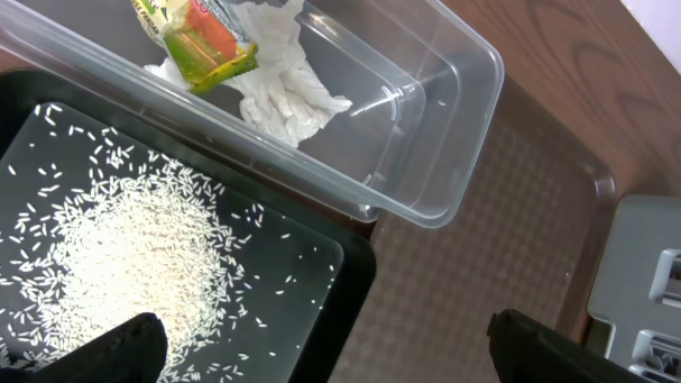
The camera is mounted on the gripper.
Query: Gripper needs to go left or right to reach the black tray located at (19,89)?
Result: left
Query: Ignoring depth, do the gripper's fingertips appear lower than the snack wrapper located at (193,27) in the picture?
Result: yes
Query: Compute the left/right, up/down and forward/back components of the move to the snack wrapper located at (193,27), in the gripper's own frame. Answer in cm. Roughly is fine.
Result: 8cm left, then 7cm up, then 18cm forward
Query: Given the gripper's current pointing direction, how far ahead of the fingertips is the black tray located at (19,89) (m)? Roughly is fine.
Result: around 0.16m
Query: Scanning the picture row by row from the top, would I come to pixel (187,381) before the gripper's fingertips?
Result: no
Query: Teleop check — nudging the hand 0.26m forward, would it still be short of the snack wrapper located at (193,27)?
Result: no
